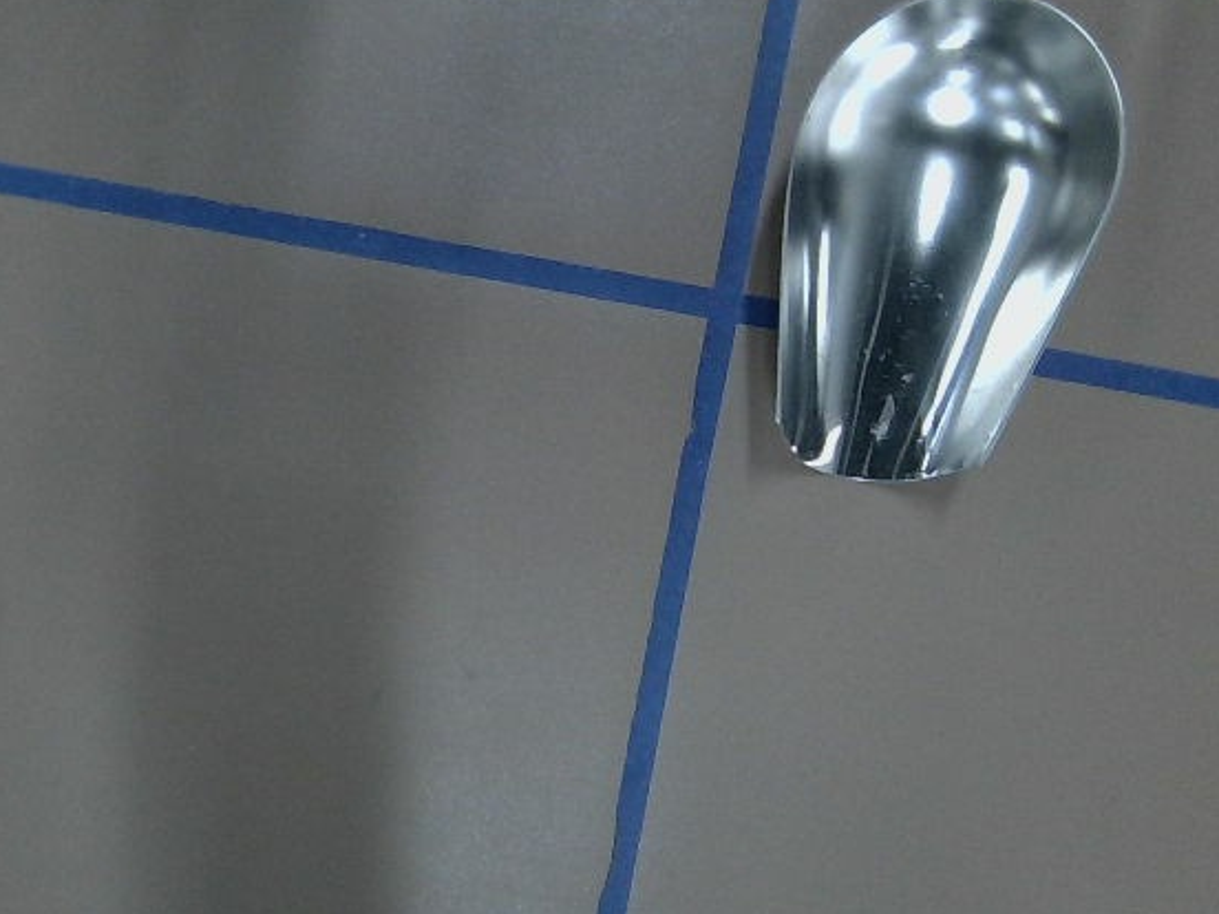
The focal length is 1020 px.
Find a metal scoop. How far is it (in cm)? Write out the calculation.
Pixel: (944, 237)
Endpoints: (791, 160), (1067, 296)
Span in pixels = √((1067 − 791)² + (296 − 160)²) = 308 px
True span ≈ 9.4 cm
Depth = focal length × true span ÷ span in pixels = 1020 × 9.4 ÷ 308 = 31.1 cm
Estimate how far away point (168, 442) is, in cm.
34.2
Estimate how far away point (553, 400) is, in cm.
34.2
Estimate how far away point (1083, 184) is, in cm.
30.4
